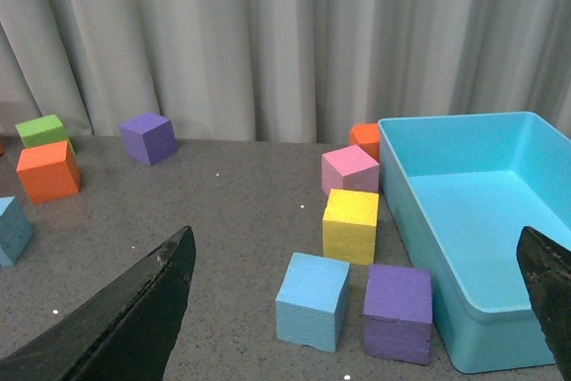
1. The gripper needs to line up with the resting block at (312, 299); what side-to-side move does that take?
left 12 mm
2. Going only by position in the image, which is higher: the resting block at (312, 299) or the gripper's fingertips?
the gripper's fingertips
